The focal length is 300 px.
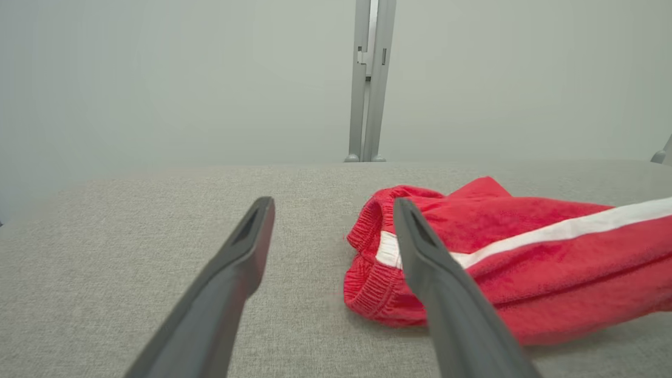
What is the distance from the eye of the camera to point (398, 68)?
69.6 centimetres

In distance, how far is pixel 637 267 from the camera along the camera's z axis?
19.1 cm

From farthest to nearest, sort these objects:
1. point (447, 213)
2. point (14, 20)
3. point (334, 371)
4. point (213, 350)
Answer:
point (14, 20) > point (447, 213) > point (334, 371) > point (213, 350)

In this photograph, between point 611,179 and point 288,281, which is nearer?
point 288,281

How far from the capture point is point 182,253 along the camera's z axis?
0.894 feet

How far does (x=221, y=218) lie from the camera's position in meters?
0.32

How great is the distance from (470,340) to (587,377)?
8.25 inches

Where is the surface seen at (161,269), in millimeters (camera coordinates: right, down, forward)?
(-155, 72, 256)

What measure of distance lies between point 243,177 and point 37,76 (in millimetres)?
603

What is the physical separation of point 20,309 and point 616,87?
1206mm

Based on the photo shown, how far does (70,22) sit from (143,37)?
14.3cm

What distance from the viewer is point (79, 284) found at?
0.24m

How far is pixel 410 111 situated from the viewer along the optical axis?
754mm

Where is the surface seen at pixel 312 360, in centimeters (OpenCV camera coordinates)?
(-1.6, 11.4, 19.5)

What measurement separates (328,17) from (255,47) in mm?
169

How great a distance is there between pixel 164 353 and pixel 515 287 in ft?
0.71

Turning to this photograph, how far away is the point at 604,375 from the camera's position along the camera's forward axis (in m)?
0.19

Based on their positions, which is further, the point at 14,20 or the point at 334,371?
the point at 14,20

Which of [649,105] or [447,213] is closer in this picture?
[447,213]

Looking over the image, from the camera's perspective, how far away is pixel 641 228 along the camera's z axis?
0.20 metres

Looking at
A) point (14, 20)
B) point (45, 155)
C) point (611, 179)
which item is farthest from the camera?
point (45, 155)

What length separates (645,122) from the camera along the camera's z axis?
33.73 inches

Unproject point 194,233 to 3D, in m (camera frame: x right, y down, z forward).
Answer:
(-0.144, 0.045, 0.296)
